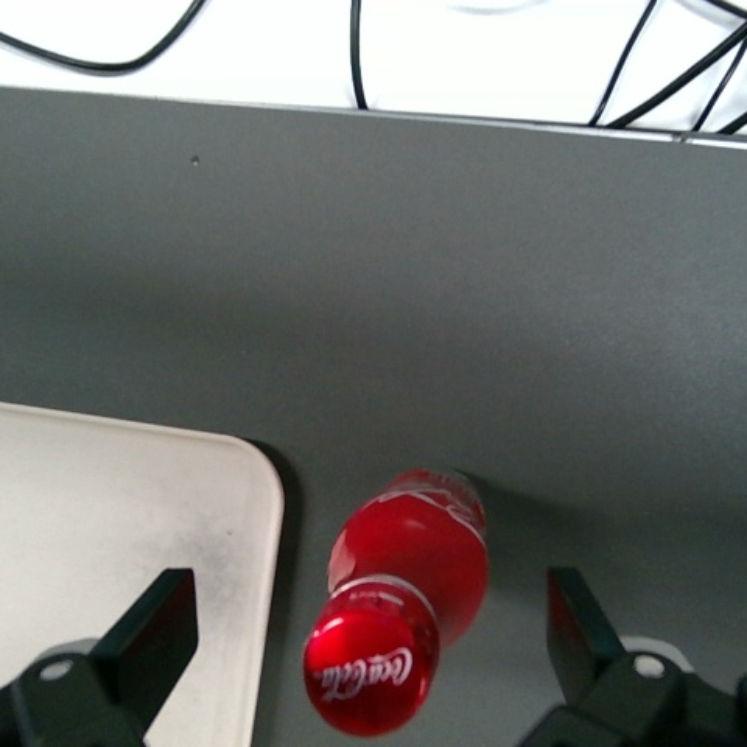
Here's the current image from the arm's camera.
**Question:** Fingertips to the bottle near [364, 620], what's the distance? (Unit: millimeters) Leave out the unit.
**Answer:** 35

